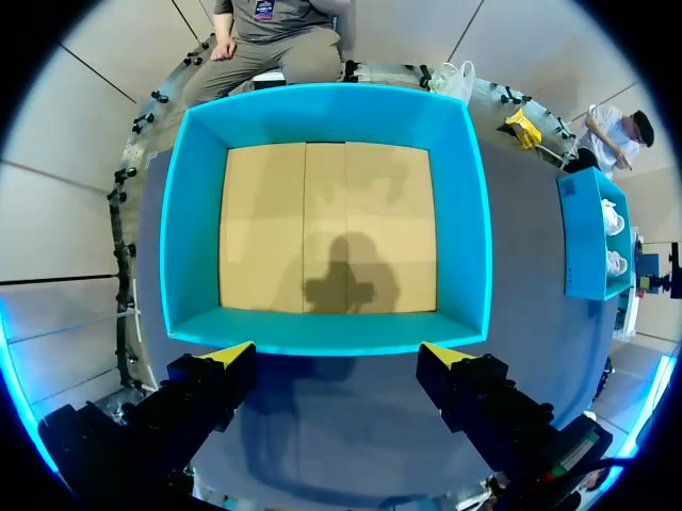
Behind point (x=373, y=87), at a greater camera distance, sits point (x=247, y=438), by 0.137m.
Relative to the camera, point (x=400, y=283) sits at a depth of 0.340m.
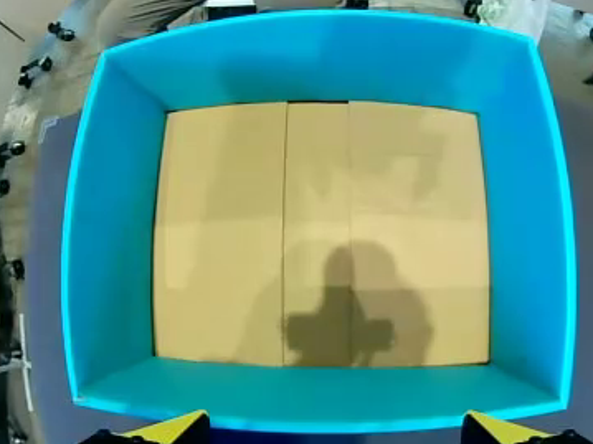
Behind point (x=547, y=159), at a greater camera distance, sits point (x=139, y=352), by 0.103m.
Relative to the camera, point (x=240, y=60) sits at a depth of 0.298m.
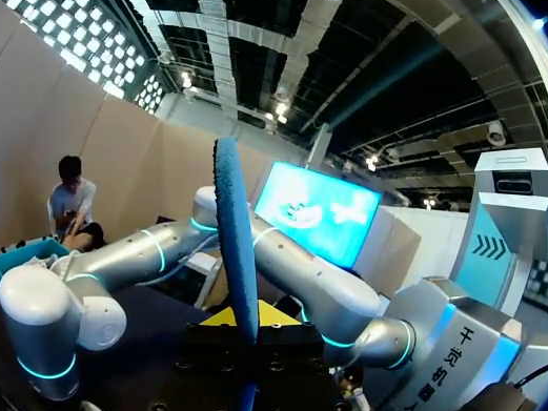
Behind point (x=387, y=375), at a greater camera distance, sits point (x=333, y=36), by 2.779m.
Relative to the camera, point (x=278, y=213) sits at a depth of 2.019m.
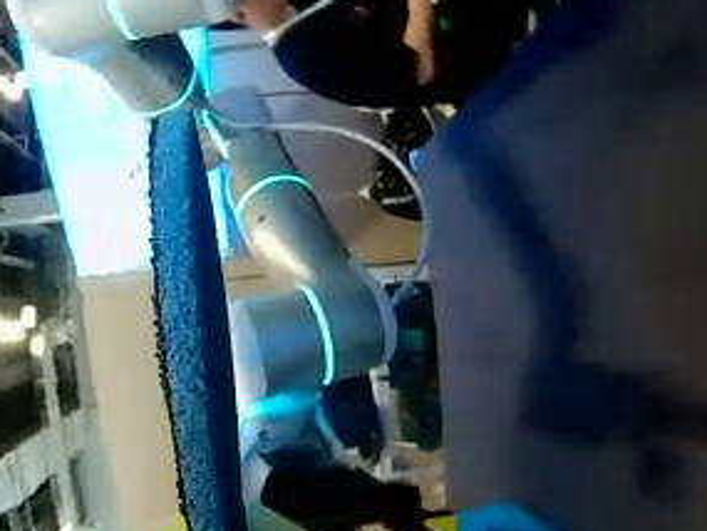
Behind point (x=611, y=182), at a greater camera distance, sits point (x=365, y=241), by 1.793m.
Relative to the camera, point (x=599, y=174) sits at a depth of 0.533m.
